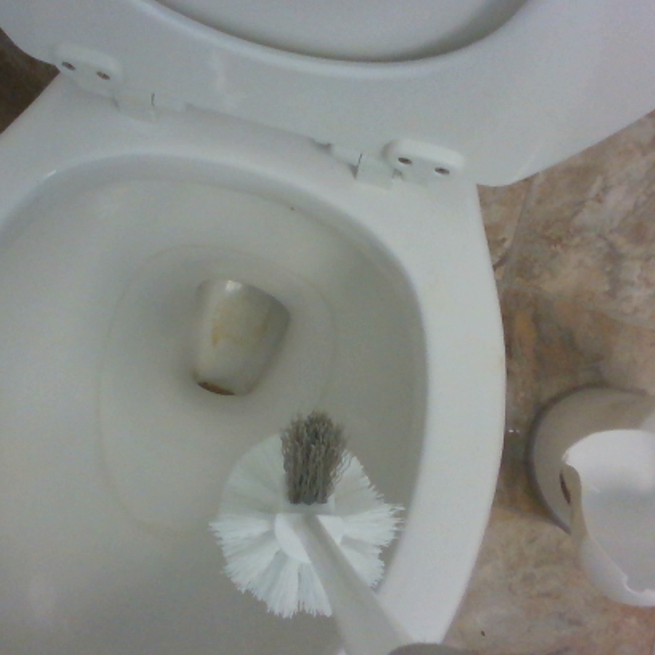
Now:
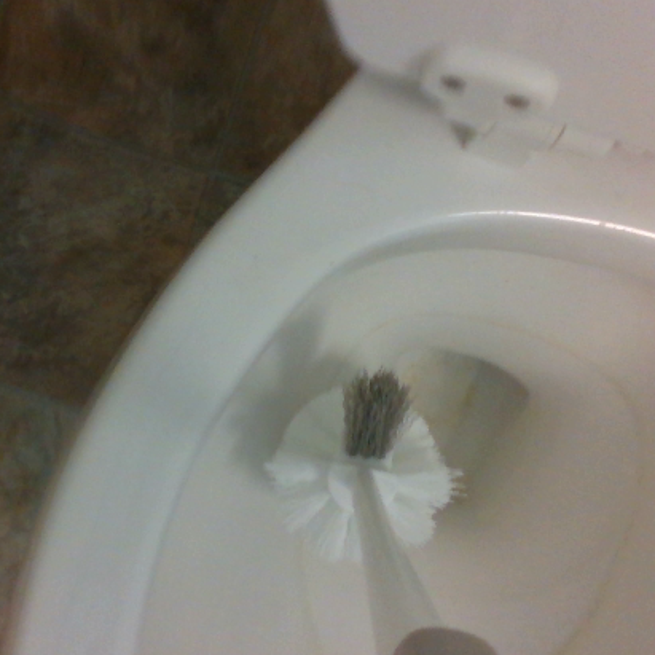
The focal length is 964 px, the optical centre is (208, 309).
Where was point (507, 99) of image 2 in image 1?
[99, 75]
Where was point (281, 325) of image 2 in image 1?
[7, 221]
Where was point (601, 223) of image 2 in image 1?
[209, 156]
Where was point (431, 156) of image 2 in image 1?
[101, 118]
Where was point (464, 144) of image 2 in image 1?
[118, 109]
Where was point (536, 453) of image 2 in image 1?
[294, 356]
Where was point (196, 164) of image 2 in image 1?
hidden
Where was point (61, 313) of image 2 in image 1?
out of view
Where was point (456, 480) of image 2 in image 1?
[245, 381]
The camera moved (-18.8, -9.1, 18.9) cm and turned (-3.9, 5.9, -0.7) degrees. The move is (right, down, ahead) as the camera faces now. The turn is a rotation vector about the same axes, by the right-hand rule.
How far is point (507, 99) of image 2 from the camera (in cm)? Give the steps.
In image 1: (99, 75)
Lens distortion: small
With the camera's turn undone = (99, 75) rotated by (3.9, -5.9, 0.7) degrees = (-3, -3)
Parallax in x = -3 - 507 = -510 px
Pixels from centre = -3 - 208 = -211 px
Depth = (focal length * move right - pixels from centre * move ahead) / parallax = (964 * (-18.8) - (-211) * 18.9) / (-510) = (-18123.2 - (-3987.9)) / (-510) = -14135.3 / (-510) = 27.7 cm
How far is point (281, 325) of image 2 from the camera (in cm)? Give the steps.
In image 1: (7, 221)
Lens distortion: small
With the camera's turn undone = (7, 221) rotated by (3.9, -5.9, 0.7) degrees = (-100, 148)
Parallax in x = -100 - 281 = -381 px
Pixels from centre = -100 - 208 = -308 px
Depth = (focal length * move right - pixels from centre * move ahead) / parallax = (964 * (-18.8) - (-308) * 18.9) / (-381) = (-18123.2 - (-5821.2)) / (-381) = -12302 / (-381) = 32.3 cm
